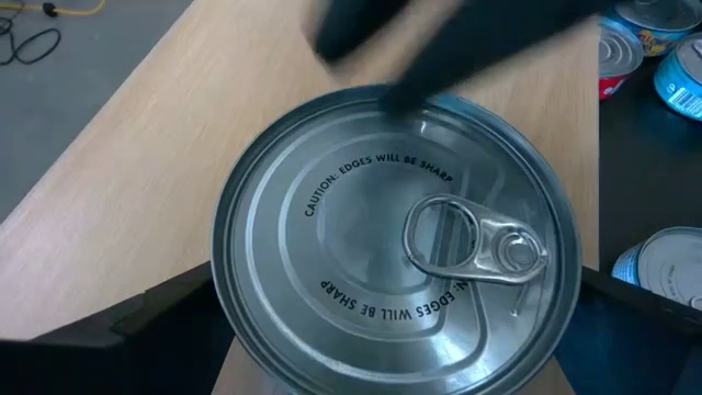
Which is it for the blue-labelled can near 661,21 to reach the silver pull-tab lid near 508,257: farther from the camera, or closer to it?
closer
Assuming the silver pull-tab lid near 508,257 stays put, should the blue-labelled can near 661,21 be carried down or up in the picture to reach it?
down
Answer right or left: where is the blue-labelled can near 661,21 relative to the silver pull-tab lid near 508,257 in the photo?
right
